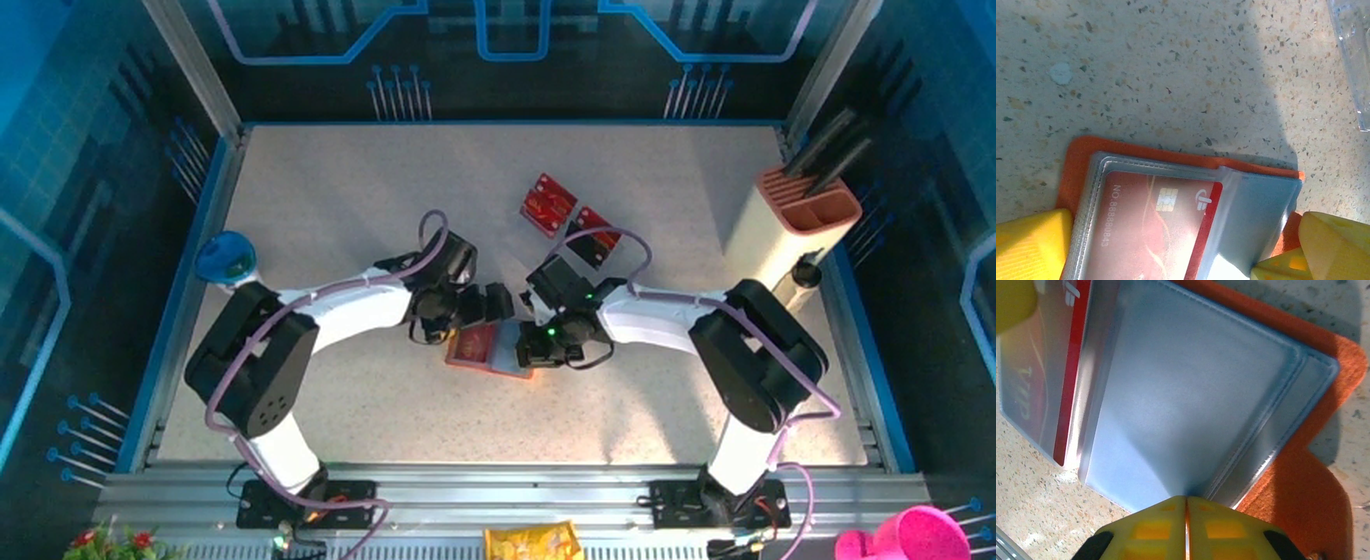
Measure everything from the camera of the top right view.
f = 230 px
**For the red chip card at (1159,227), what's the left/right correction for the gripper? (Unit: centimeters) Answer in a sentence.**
Laterally, the red chip card at (1159,227) lies away from the gripper tips by 1.2cm to the left.

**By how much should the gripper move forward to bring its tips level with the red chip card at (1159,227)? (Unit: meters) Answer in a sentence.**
The forward offset of the red chip card at (1159,227) from the gripper's fingertips along the tool axis is 0.008m.

